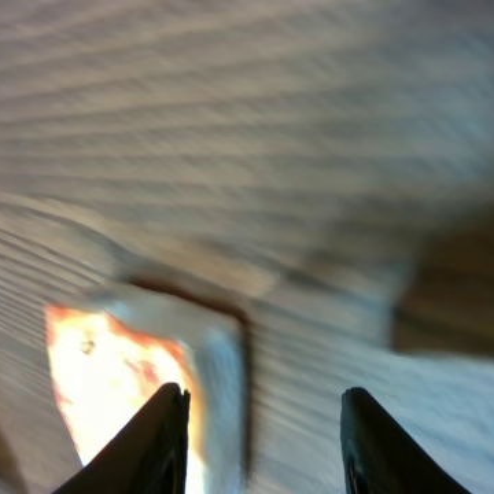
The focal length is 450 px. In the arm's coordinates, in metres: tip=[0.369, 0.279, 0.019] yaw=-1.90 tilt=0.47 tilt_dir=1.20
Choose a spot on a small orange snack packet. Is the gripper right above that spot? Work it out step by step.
Small orange snack packet: at (137, 340)
Going straight down, the gripper lands at: (319, 347)
Gap right in the picture ≈ -0.039 m
Gap up in the picture ≈ 0.004 m
Picture right, in the arm's axes = (cos(yaw), sin(yaw)) = (cos(-1.90), sin(-1.90)) = (-0.323, -0.946)
Picture up, in the arm's axes = (-sin(yaw), cos(yaw)) = (0.946, -0.323)
Move = gap right × picture right + gap up × picture up = -0.039 × (-0.323, -0.946) + 0.004 × (0.946, -0.323) = (0.016, 0.036) m
Goal = tip + move = (0.369, 0.279) + (0.016, 0.036) = (0.385, 0.315) m
Length of the move = √(0.016² + 0.036²) = 0.039 m
Lined up (within 0.02 m)? 0.039 ≥ 0.02, so no
